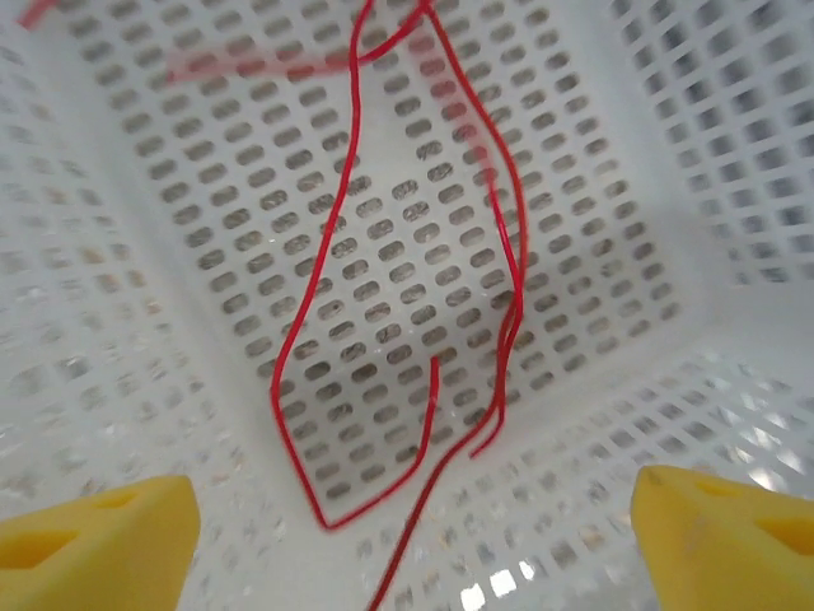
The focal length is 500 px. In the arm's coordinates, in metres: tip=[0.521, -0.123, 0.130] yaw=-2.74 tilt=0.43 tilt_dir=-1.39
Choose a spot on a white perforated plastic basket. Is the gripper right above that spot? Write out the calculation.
White perforated plastic basket: at (165, 209)
Where the gripper would land: (386, 390)
Error right in the picture: about -0.082 m
Error up in the picture: about 0.072 m
Picture right, in the arm's axes = (cos(yaw), sin(yaw)) = (cos(-2.74), sin(-2.74)) = (-0.920, -0.391)
Picture up, in the arm's axes = (-sin(yaw), cos(yaw)) = (0.391, -0.920)
Move = error right * picture right + error up * picture up = -0.082 * (-0.920, -0.391) + 0.072 * (0.391, -0.920) = (0.104, -0.034) m
New position = tip + move = (0.521, -0.123) + (0.104, -0.034) = (0.625, -0.157) m
Distance to move = sqrt(0.104^2 + (-0.034)^2) = 0.109 m
Lined up (within 0.02 m)? 0.109 >= 0.02, so no
